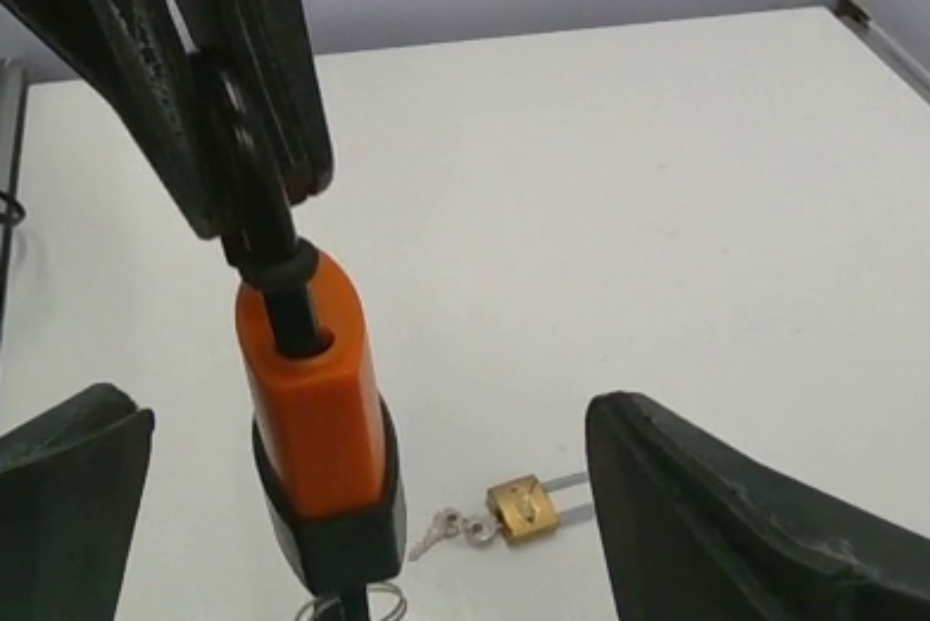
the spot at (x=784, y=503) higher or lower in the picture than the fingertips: lower
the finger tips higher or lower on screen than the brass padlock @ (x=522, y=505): higher
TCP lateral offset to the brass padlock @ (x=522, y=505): 71 mm right
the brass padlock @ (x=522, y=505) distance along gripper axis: 134 mm
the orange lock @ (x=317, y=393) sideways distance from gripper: 7 mm left
